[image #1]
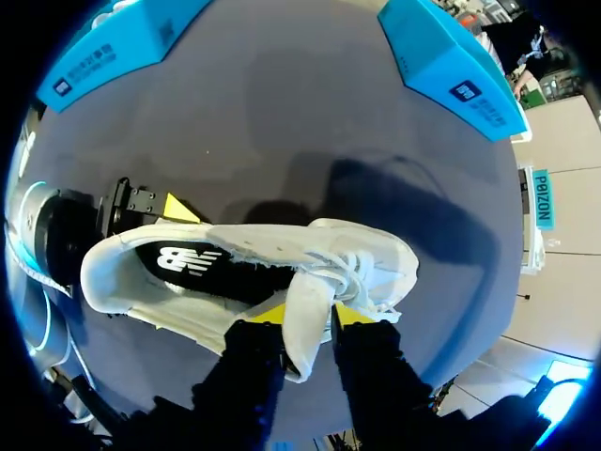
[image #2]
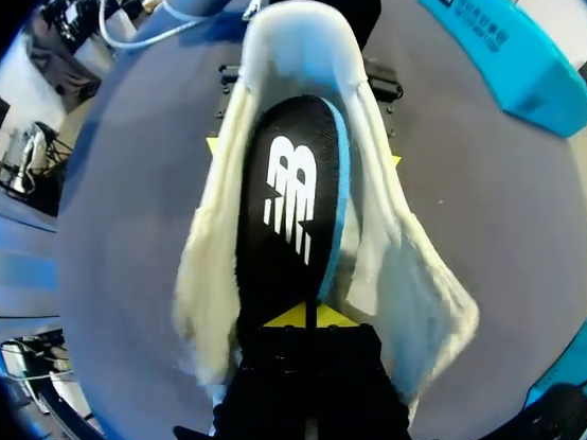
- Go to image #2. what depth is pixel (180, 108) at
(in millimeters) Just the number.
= 194
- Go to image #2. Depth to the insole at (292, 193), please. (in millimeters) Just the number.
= 99
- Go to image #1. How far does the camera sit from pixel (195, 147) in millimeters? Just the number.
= 174
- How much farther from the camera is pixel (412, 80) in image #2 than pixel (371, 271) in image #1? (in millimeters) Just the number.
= 46
